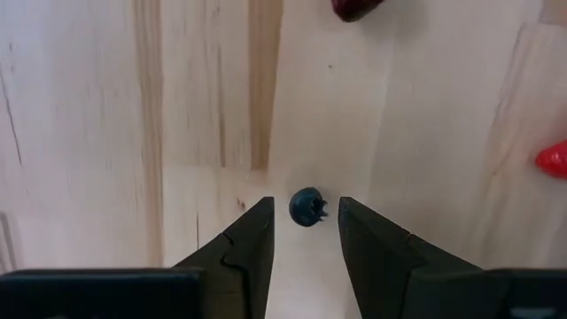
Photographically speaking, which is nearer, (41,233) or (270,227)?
(270,227)

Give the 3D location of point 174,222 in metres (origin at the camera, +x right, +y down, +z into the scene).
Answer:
(-0.049, 0.027, 0.126)

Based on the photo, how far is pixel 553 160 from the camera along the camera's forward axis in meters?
0.114

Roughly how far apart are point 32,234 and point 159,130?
0.077 m

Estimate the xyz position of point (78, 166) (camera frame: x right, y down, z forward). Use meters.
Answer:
(-0.086, 0.002, 0.118)

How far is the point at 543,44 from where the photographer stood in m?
0.108

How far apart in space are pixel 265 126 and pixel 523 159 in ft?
0.361

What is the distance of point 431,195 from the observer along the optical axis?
125 millimetres

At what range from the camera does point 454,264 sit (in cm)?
6.0

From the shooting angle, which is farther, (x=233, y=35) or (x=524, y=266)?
(x=524, y=266)

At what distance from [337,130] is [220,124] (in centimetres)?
4.7

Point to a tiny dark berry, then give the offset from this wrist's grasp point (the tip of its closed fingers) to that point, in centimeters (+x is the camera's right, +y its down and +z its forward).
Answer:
(306, 206), offset (-0.1, -0.1, 0.6)

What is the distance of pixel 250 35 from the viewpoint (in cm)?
10.6

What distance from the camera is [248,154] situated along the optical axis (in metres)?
0.118

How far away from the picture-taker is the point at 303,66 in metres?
0.109

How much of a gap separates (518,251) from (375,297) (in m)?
0.104

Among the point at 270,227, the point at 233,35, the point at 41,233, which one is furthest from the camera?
the point at 41,233

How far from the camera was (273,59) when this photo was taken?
0.356ft
